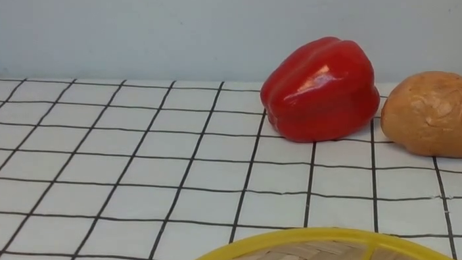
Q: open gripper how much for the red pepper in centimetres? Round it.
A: 9 centimetres
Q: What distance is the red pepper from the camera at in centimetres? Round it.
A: 45 centimetres
